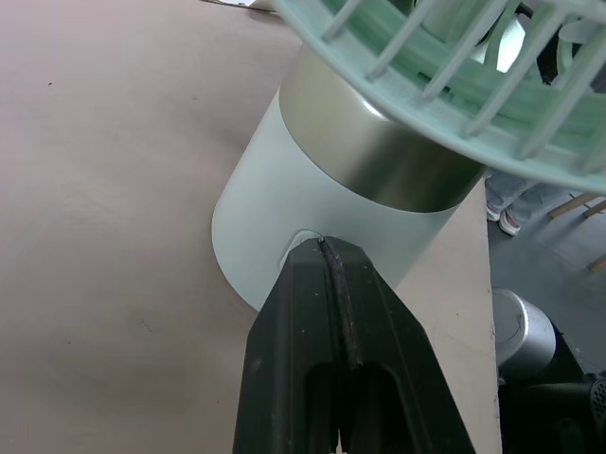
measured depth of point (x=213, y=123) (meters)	0.185
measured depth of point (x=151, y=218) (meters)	0.138
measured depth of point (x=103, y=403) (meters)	0.098
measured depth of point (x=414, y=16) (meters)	0.061
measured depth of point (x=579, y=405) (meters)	0.242
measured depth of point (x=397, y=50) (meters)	0.063
